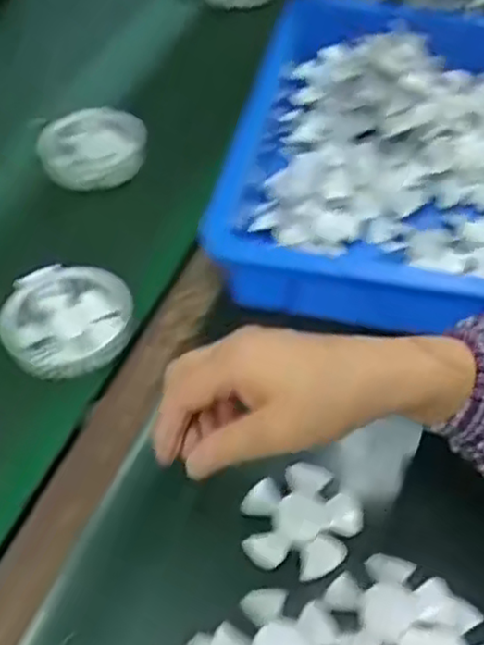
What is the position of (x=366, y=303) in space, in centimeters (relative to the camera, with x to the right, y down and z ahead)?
(9.0, -1.4, 49.3)

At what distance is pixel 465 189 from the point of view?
0.61m

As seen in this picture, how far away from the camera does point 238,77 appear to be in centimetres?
94.0

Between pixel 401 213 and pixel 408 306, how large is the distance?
5.99 inches

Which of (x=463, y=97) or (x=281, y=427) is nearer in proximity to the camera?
(x=281, y=427)

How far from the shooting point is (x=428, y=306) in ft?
1.55

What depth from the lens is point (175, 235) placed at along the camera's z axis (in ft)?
3.33

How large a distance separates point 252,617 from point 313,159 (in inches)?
14.73

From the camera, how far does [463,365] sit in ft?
1.13

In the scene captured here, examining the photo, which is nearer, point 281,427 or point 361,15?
point 281,427

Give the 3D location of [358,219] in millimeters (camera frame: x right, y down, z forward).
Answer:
(100, -88, 586)

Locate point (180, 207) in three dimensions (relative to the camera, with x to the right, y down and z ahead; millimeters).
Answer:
(-88, -166, 1000)

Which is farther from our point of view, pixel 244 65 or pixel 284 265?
pixel 244 65

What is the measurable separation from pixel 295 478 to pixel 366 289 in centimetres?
14.0

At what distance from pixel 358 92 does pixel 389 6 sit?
0.16 meters

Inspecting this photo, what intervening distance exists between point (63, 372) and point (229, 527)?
0.17m

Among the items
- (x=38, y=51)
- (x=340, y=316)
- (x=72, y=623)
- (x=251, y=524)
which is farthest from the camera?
(x=38, y=51)

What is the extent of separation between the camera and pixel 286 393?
33.5 centimetres

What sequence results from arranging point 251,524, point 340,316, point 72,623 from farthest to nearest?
1. point 340,316
2. point 251,524
3. point 72,623

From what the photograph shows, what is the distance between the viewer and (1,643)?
0.39 meters

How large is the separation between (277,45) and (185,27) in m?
0.25

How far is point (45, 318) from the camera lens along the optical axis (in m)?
0.53

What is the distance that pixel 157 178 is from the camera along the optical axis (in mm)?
989
